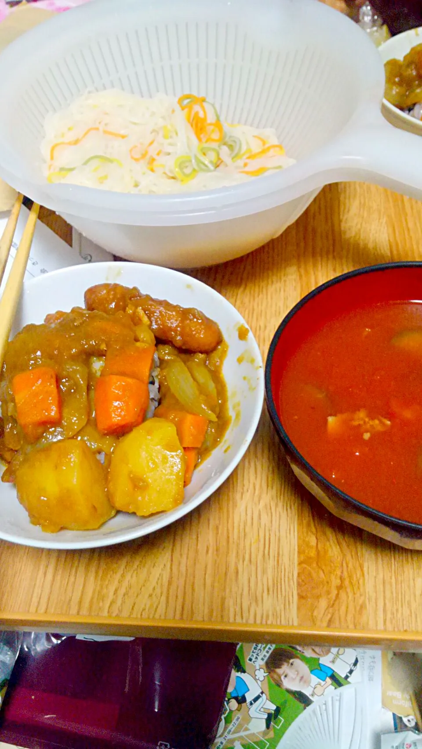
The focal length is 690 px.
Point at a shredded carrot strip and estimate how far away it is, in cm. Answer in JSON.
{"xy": [82, 137], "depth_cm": 49.3}
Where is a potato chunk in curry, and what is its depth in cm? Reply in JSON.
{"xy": [64, 488], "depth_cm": 33.8}
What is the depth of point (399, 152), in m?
0.37
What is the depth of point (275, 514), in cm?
38.8
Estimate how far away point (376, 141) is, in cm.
38.0
